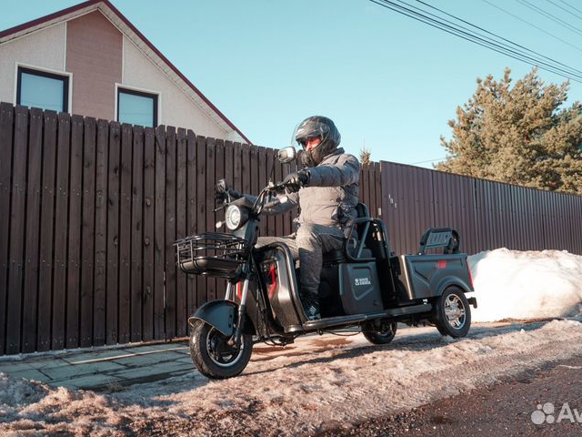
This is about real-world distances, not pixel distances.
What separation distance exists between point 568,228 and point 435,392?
13.7 meters

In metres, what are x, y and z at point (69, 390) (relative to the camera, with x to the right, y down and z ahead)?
(-1.36, 1.06, 3.12)

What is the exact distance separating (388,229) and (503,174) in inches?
719

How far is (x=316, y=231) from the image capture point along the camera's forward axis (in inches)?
170

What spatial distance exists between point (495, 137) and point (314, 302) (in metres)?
25.4

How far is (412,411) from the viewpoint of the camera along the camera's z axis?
9.70 feet

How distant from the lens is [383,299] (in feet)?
16.3

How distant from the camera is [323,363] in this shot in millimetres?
4246

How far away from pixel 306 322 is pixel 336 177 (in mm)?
1200

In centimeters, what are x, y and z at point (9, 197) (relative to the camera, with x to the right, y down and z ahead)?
(-295, -22, 532)

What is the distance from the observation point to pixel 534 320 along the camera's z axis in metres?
7.57

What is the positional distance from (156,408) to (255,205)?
1715 mm

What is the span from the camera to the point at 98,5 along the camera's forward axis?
12935 mm

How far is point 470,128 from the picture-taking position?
28.8 m

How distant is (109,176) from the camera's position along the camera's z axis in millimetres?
6013

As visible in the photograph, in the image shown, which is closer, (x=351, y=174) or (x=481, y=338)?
(x=351, y=174)

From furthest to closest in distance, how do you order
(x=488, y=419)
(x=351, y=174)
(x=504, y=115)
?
(x=504, y=115), (x=351, y=174), (x=488, y=419)

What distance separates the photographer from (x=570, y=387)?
11.4ft

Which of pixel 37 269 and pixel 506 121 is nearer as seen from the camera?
pixel 37 269

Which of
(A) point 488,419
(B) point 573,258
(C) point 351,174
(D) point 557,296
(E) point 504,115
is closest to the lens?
(A) point 488,419

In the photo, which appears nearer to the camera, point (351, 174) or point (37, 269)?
point (351, 174)

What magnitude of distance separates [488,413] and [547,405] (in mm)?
456

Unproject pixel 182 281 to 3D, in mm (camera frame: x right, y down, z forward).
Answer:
(-1392, 810, 6468)
